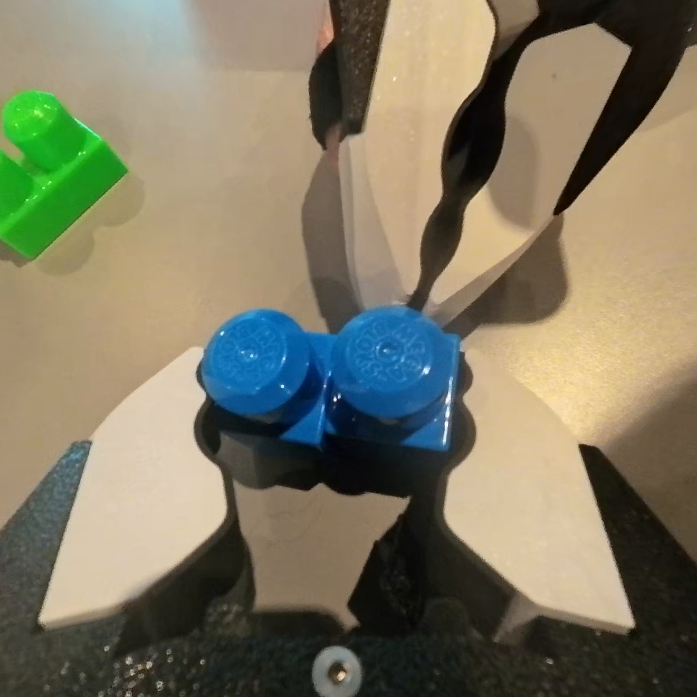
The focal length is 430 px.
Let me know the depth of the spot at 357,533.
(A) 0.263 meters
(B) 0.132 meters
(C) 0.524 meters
(B)
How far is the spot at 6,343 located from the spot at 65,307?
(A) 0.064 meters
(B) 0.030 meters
(B)
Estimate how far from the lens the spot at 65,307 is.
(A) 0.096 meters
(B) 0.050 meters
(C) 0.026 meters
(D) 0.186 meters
(D)
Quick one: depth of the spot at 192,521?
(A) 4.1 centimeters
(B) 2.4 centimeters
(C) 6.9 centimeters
(C)
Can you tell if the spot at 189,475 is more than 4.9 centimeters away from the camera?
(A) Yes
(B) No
(A)
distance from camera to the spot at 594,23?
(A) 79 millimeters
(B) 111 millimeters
(B)
